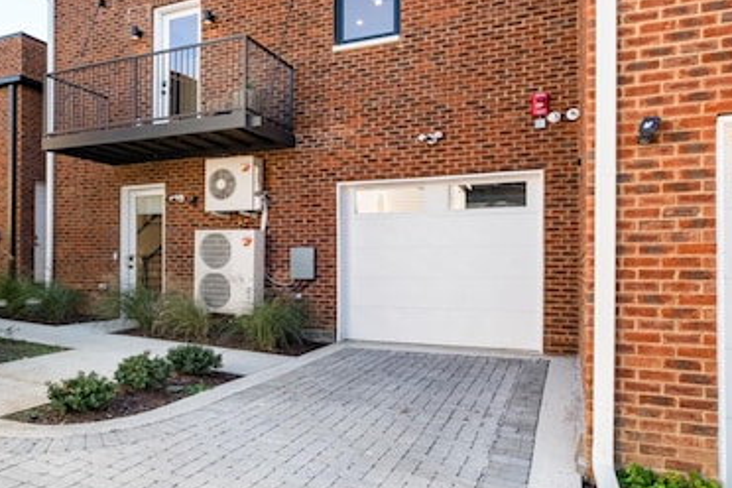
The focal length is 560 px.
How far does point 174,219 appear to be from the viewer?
368 inches

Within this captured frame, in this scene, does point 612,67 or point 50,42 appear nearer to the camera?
point 612,67

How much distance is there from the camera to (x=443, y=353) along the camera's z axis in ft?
24.4

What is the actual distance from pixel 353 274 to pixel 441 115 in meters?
2.60

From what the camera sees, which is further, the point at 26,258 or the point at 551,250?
the point at 26,258

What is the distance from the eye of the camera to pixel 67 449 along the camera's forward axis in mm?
3584

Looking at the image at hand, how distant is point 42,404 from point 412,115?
584 centimetres

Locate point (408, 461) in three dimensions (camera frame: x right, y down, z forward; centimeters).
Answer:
(26, 144, 372)

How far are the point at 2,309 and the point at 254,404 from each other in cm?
763

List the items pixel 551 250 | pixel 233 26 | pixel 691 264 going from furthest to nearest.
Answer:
pixel 233 26, pixel 551 250, pixel 691 264

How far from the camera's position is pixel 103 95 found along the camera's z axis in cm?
953

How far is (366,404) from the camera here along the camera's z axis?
16.4 feet

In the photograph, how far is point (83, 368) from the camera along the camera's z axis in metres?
5.97

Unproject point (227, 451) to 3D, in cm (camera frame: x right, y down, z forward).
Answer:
(-96, 142, 371)

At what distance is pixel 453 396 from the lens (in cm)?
533

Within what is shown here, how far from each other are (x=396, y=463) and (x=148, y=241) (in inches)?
301

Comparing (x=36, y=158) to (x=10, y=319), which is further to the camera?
(x=36, y=158)

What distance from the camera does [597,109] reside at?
345 centimetres

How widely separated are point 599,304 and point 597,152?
0.88 metres

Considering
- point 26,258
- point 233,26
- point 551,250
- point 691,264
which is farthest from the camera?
point 26,258

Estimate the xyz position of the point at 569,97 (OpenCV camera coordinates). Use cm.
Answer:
(251, -184, 742)

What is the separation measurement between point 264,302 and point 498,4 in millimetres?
5216

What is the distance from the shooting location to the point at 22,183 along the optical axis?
11686 millimetres
